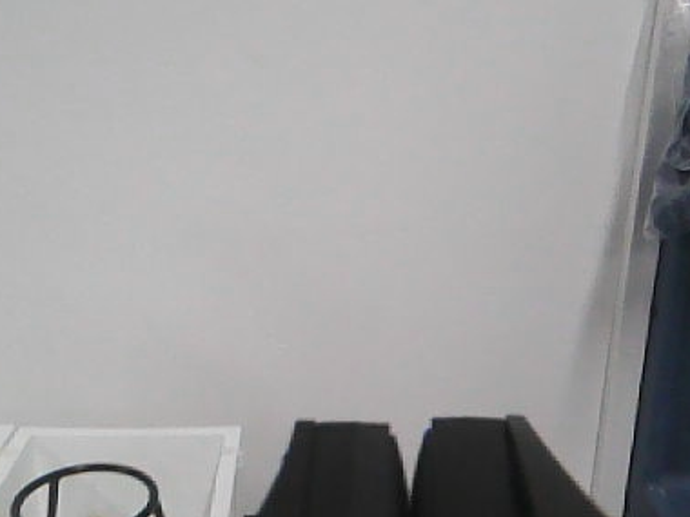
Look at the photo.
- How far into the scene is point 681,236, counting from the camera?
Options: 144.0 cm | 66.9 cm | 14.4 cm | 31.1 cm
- 66.9 cm
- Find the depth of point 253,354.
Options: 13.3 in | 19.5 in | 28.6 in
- 28.6 in
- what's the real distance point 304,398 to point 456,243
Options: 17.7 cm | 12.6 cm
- 17.7 cm
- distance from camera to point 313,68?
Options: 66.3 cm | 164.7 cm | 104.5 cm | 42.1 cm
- 66.3 cm
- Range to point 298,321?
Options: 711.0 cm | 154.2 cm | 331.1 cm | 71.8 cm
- 71.8 cm
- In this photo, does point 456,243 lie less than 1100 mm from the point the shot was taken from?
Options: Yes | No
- Yes
